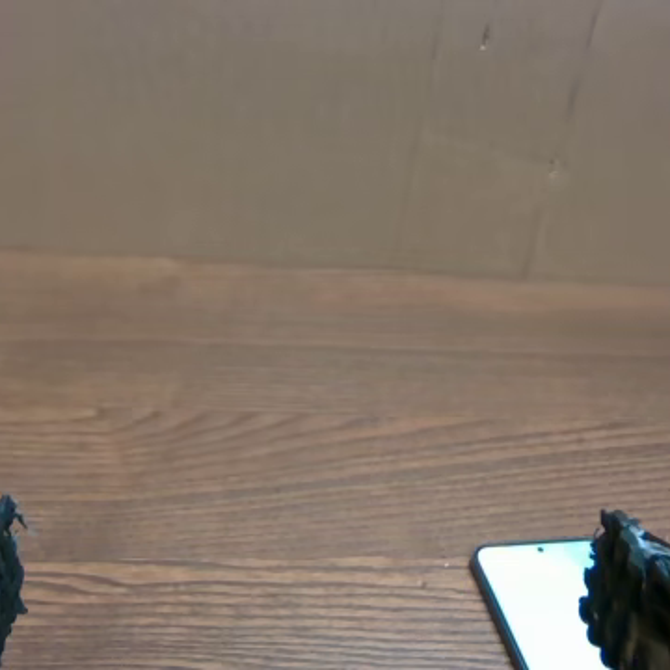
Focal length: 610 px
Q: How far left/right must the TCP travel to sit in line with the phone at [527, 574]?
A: For the phone at [527, 574]: 10.7 cm right.
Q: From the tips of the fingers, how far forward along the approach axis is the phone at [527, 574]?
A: Estimated 14.6 cm.
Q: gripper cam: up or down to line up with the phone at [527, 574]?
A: It has to go down to point at the phone at [527, 574].
